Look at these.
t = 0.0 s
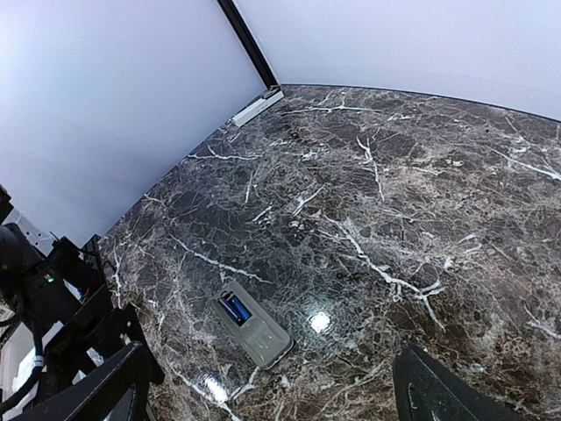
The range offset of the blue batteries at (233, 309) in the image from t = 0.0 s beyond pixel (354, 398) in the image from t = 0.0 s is 11.4 cm.
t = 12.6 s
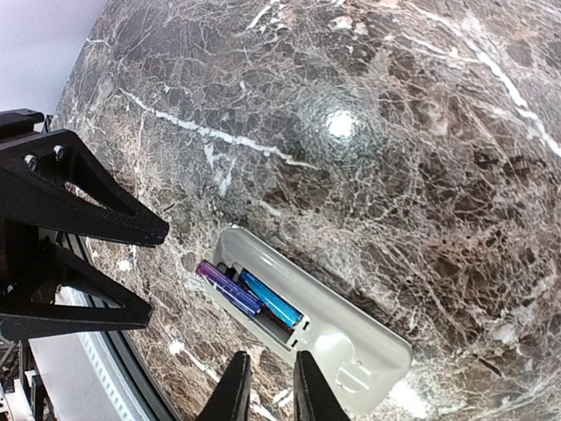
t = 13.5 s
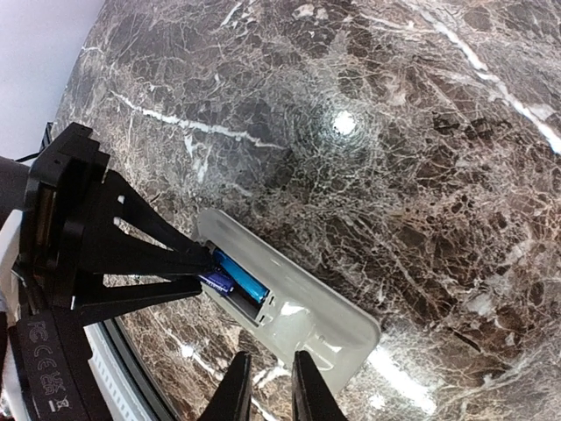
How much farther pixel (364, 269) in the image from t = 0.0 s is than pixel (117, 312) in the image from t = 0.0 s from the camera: 10.0 cm.
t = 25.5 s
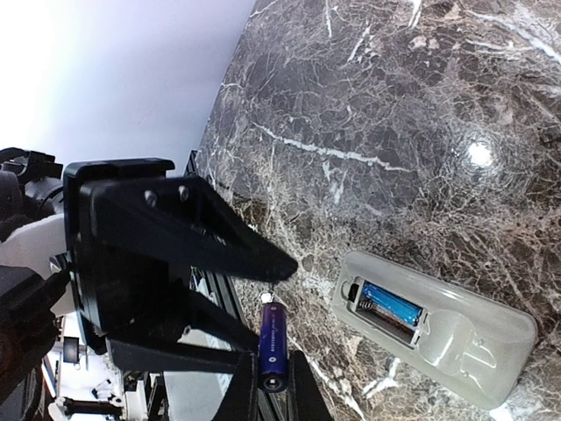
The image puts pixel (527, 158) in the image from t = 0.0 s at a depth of 31.1 cm.
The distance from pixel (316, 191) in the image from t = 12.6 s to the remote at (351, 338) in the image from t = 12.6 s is 8.2 cm.
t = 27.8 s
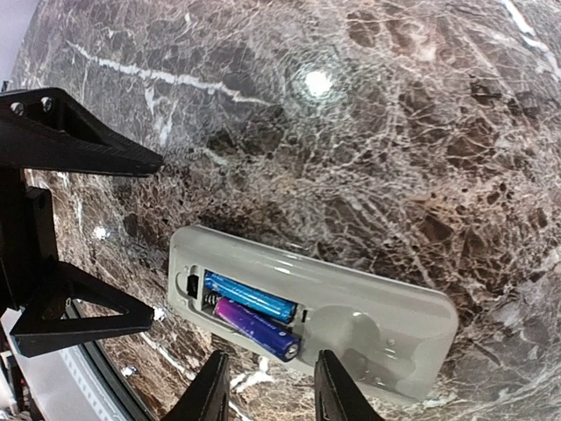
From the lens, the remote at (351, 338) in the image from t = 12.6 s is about 13.2 cm away.
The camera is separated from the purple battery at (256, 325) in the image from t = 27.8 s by 11.3 cm.
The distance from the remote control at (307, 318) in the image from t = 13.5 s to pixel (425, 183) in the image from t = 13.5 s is 8.8 cm.
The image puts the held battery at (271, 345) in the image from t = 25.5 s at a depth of 9.4 cm.
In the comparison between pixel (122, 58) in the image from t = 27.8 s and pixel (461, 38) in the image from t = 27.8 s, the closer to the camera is pixel (461, 38) in the image from t = 27.8 s.
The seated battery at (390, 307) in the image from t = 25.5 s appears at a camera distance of 15.5 cm.
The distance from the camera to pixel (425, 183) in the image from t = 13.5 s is 13.0 cm.
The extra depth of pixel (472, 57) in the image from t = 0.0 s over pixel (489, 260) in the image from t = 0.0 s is 13.5 cm.
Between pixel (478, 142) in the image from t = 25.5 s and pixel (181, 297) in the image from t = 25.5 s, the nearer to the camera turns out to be pixel (478, 142) in the image from t = 25.5 s.
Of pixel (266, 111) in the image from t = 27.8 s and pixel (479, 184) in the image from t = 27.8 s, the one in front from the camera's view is pixel (479, 184) in the image from t = 27.8 s.
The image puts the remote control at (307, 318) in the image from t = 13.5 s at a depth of 14.3 cm.
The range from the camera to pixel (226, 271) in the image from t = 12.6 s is 17.2 cm.
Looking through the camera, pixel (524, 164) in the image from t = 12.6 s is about 10.9 cm away.
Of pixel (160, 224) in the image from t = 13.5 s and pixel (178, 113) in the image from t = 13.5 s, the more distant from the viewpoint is pixel (178, 113) in the image from t = 13.5 s.
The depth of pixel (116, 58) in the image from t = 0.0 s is 64.8 cm.
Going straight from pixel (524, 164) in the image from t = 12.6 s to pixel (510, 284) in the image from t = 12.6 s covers 5.9 cm.
